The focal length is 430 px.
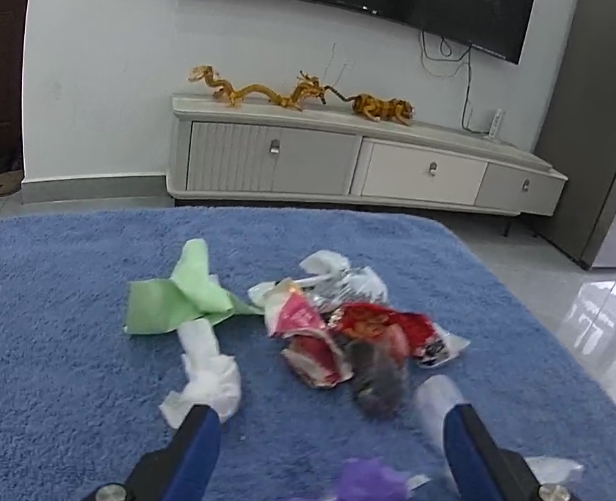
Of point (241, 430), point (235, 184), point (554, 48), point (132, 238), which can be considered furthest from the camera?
point (554, 48)

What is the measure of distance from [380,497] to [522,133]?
7.432 ft

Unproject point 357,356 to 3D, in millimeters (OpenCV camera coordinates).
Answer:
(30, 66, 256)

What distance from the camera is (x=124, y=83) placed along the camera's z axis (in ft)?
4.403

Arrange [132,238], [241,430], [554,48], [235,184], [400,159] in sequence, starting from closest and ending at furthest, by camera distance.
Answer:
[241,430] < [132,238] < [235,184] < [400,159] < [554,48]

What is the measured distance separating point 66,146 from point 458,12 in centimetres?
163.4

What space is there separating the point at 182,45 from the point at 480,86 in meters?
1.320

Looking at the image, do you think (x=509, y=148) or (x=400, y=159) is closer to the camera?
(x=400, y=159)

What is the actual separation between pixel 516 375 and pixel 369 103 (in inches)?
55.44

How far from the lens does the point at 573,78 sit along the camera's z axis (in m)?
1.779

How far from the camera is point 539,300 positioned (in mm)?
1417

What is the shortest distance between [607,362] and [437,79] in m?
1.336

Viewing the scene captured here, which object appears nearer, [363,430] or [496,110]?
[363,430]

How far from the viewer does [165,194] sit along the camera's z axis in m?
1.584

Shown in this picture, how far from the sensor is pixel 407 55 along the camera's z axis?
1.614 metres

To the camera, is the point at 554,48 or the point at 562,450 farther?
the point at 554,48

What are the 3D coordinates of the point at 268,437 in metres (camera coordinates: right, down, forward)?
(-0.022, 0.101, 0.215)

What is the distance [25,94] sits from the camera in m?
1.233

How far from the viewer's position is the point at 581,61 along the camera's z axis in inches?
67.35

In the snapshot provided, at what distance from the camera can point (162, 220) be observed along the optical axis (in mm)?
404

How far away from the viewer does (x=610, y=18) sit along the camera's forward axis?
1.486 m

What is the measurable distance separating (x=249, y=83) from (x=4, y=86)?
1282 millimetres

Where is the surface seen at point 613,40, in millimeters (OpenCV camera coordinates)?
(1464, -1099, 1502)
